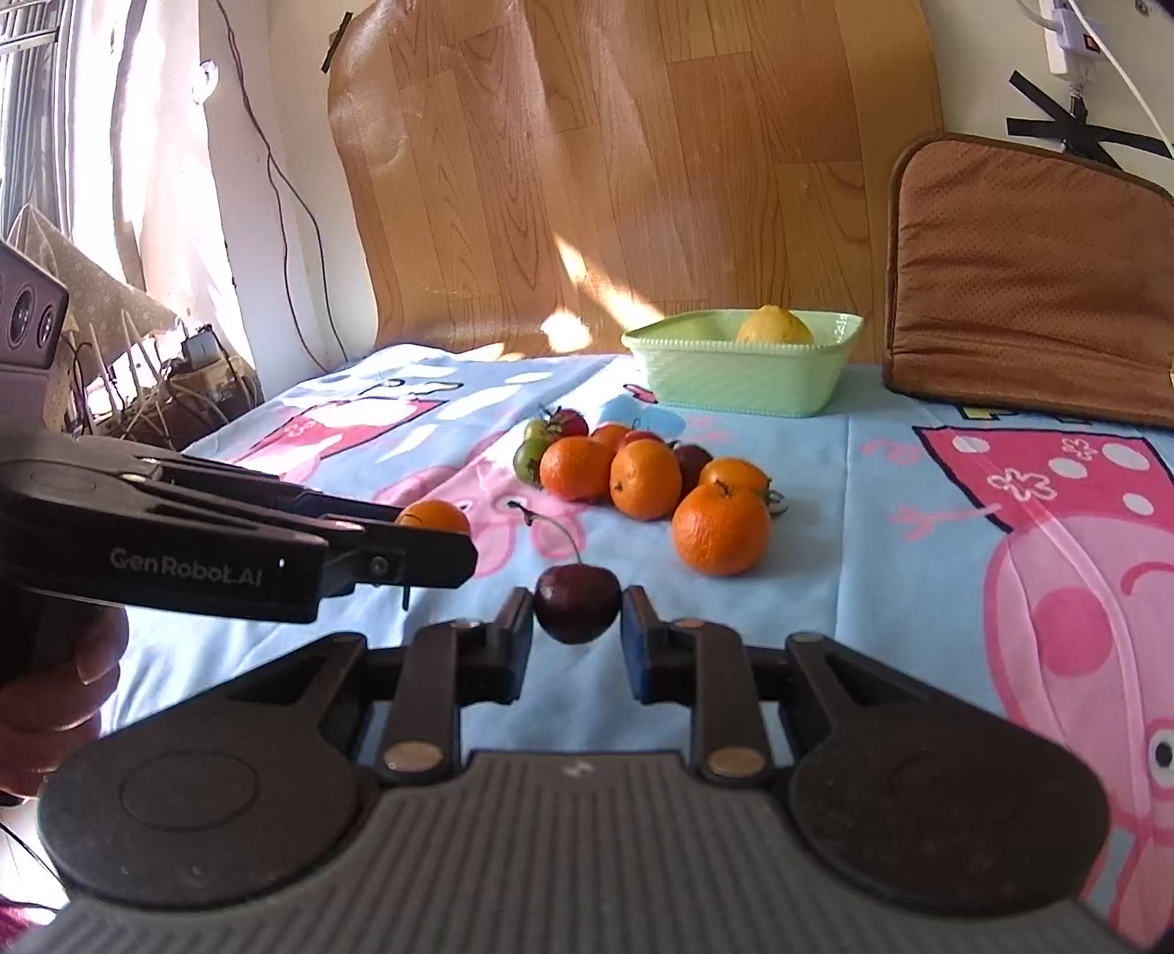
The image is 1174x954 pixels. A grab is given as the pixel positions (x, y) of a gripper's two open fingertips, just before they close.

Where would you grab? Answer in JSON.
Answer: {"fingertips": [[648, 551], [794, 546]]}

